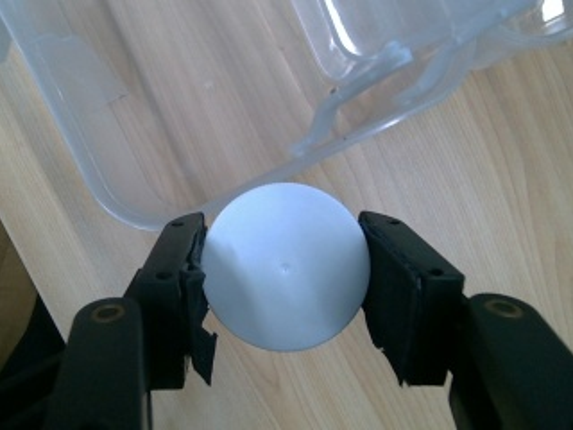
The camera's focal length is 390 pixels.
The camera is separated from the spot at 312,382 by 11.1 in.
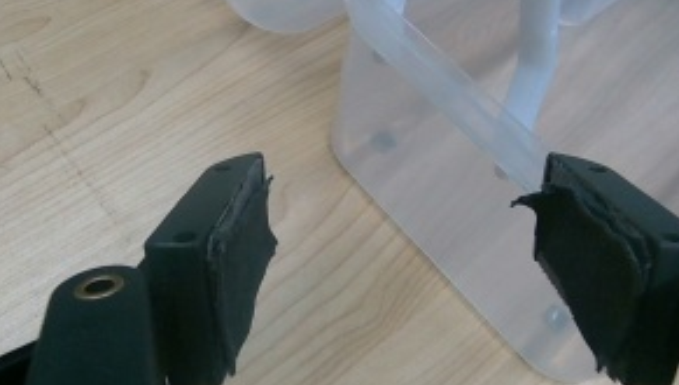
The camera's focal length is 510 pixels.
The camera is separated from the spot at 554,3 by 5.2 in.
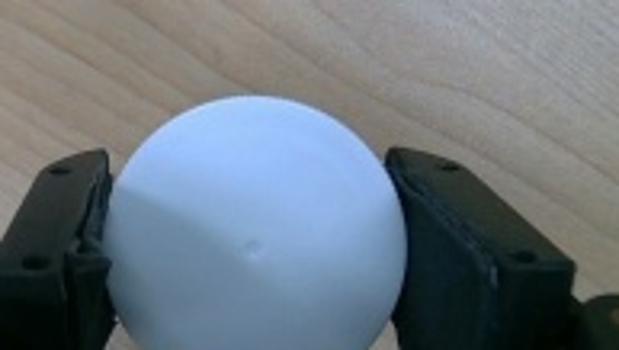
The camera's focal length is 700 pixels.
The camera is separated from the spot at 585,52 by 6.6 in.
